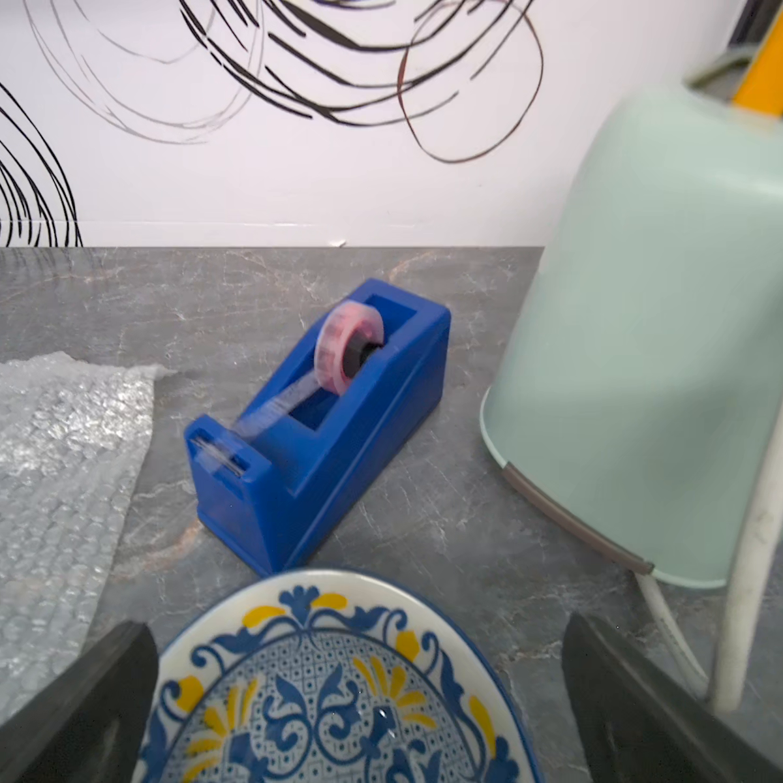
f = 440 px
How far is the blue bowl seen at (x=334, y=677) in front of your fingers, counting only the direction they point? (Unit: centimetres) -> Approximately 3.0 centimetres.
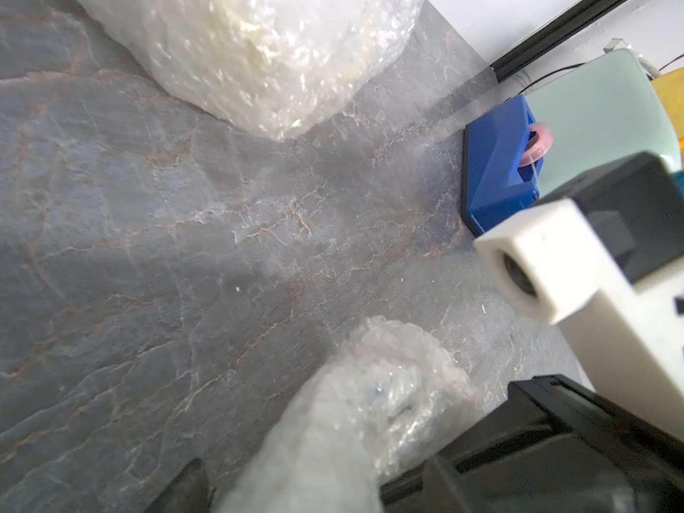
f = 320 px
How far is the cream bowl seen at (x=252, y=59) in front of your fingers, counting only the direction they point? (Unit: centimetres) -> Approximately 4.8 centimetres.
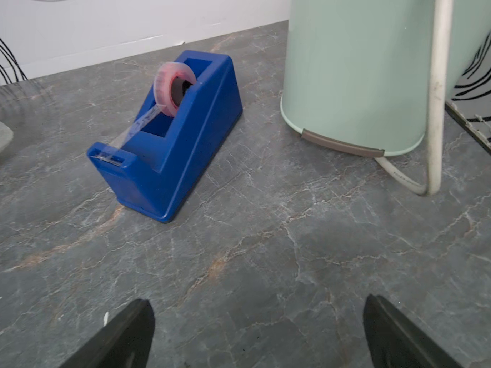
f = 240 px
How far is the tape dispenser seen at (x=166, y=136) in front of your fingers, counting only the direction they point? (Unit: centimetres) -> Approximately 12.8 centimetres.
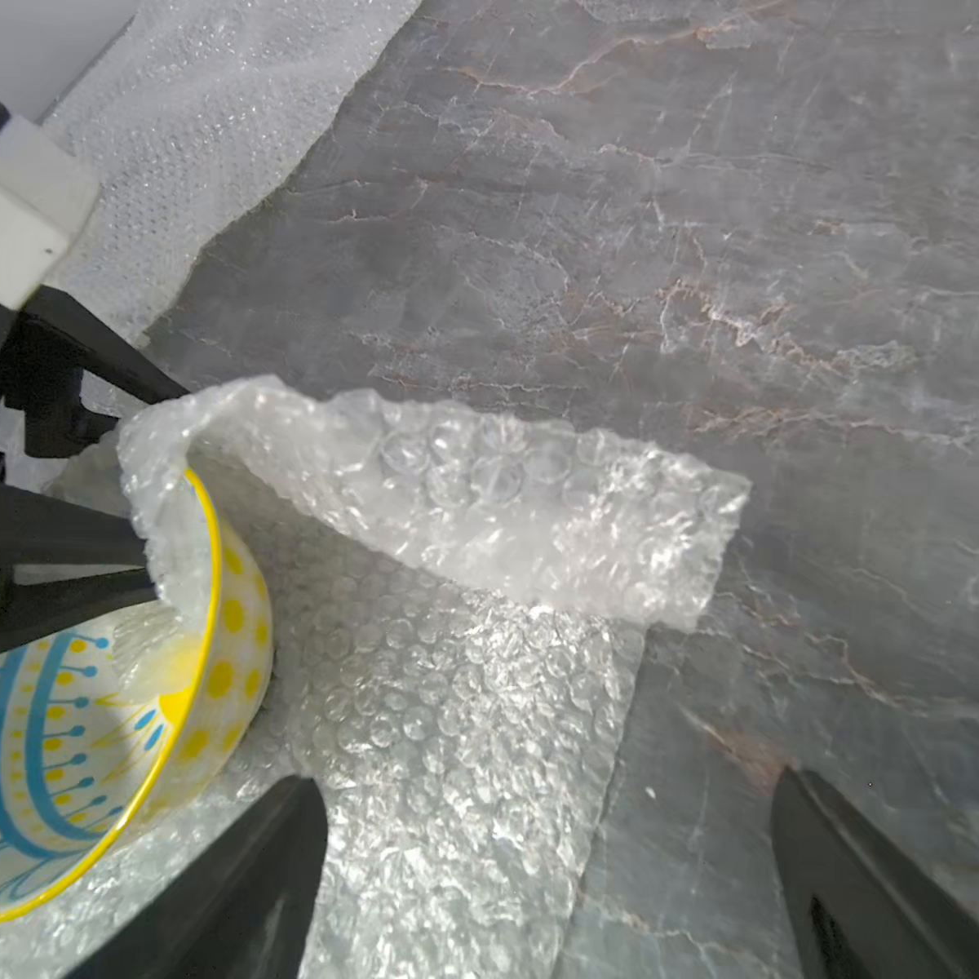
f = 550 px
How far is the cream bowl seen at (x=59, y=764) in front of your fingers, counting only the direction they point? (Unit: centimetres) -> Approximately 6.0 centimetres.
